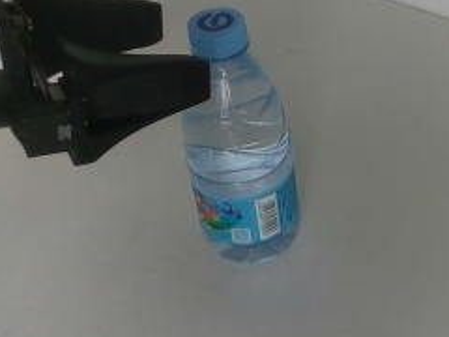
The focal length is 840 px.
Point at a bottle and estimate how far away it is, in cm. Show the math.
Pixel: (236, 128)
Opposite edges: (185, 145), (284, 125)
Span in pixels = √((284 - 185)² + (145 - 125)²) = 101 px
True span ≈ 5.8 cm
Distance from the camera = focal length × true span / span in pixels = 840 × 5.8 / 101 = 48.2 cm
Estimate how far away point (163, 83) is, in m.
0.385
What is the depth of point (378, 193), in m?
0.585
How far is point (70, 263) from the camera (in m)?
0.550
